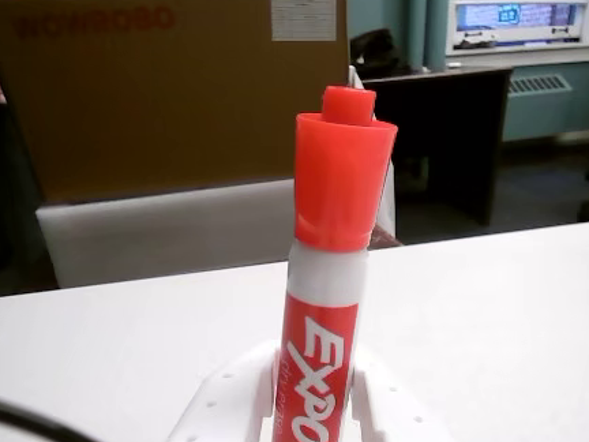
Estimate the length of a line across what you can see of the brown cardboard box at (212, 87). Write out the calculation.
Physical size ≈ 38.0 cm
Opposite edges: (8, 100), (345, 80)
Size in the image = √((345 − 8)² + (100 − 80)²) = 338 px
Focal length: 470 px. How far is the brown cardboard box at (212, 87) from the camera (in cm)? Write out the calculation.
Distance from the camera = focal length × physical size ÷ size in the image = 470 × 38.0 ÷ 338 = 52.8 cm
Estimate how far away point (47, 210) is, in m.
0.549
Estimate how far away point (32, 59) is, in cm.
49.7
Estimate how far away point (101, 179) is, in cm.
56.8
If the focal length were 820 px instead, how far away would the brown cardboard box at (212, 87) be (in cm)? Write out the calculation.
Distance from the camera = focal length × physical size ÷ size in the image = 820 × 38.0 ÷ 338 = 92.2 cm
